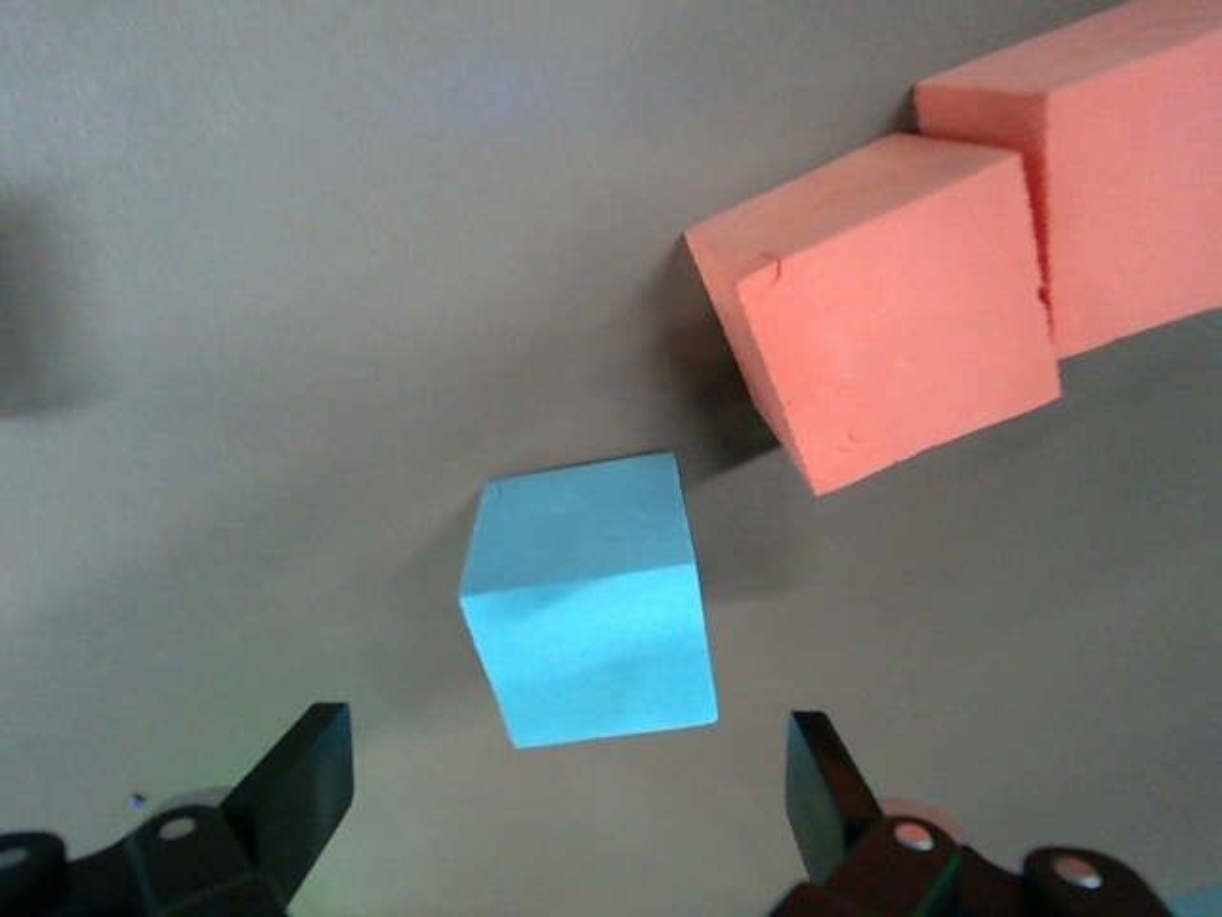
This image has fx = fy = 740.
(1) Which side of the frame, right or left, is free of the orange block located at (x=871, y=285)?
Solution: Left
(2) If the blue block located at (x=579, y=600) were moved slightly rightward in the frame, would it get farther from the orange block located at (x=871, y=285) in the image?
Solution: No
